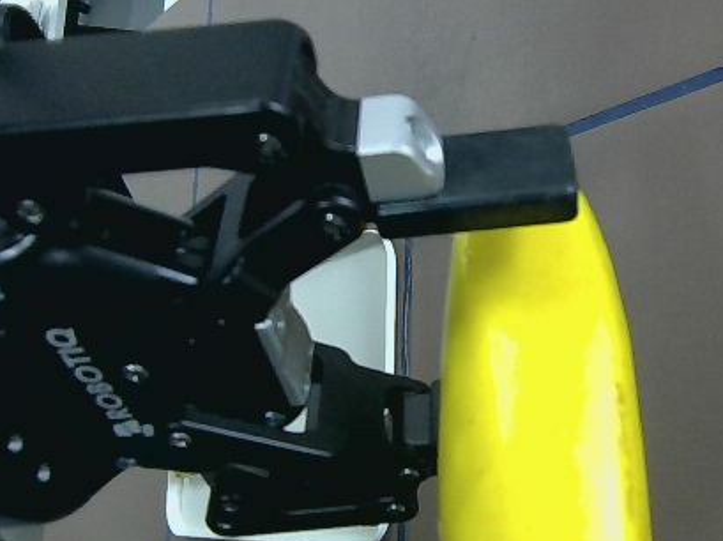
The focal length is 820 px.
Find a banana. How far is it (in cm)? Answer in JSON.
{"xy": [543, 481], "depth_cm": 17.0}
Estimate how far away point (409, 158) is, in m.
0.166
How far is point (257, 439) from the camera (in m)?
0.226
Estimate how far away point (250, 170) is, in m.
0.167
